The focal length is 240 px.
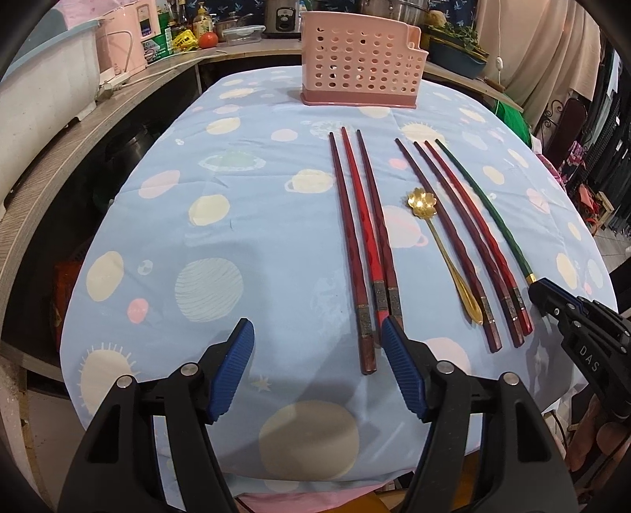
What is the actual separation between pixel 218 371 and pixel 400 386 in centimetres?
7.1

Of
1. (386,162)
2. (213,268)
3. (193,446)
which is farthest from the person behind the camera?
(386,162)

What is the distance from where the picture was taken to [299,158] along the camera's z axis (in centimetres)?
21.9

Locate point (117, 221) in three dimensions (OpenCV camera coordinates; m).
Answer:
(-0.190, -0.033, 0.172)

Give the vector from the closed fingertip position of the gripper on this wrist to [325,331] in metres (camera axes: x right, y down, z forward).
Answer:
(0.005, 0.008, 0.002)

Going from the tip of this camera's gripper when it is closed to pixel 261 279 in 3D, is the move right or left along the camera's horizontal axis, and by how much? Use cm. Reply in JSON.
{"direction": "left", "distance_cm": 3.4}

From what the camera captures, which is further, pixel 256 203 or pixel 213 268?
pixel 256 203

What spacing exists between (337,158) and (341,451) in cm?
23.1

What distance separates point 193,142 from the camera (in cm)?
24.0

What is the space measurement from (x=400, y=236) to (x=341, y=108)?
223mm

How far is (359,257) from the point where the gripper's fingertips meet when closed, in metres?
0.05

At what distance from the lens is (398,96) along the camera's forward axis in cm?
29.8

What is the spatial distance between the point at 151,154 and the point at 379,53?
12.82 inches

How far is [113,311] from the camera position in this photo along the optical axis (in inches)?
4.99

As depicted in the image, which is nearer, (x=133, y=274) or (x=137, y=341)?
(x=137, y=341)

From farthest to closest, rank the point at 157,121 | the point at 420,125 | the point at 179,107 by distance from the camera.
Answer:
the point at 179,107
the point at 157,121
the point at 420,125

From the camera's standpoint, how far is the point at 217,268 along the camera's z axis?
152 mm

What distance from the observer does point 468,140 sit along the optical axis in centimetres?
27.1

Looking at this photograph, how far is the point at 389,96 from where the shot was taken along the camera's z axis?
0.30 metres

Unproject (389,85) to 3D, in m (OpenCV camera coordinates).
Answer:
(0.108, -0.250, 0.280)

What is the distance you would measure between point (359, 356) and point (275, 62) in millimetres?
713

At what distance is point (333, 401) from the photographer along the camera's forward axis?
11.1 centimetres

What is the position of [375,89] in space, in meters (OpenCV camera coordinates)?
(0.085, -0.241, 0.284)

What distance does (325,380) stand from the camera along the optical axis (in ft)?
0.38

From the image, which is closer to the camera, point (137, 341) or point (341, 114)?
point (137, 341)

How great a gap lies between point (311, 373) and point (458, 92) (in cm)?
71.9

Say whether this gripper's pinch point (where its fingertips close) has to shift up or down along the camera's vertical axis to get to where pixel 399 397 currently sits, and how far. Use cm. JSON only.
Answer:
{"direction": "down", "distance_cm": 4.3}
